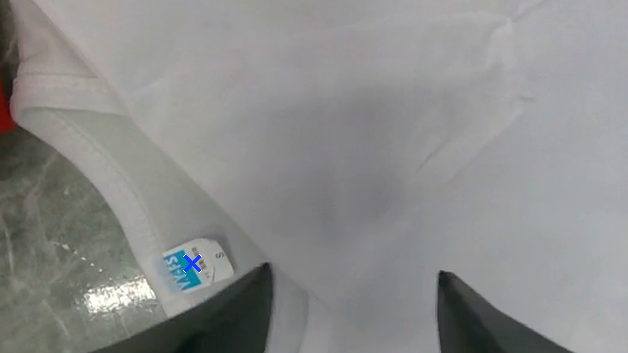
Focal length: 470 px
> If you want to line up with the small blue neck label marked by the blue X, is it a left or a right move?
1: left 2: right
1: left
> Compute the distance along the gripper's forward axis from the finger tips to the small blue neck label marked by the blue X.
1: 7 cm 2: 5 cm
2: 5 cm
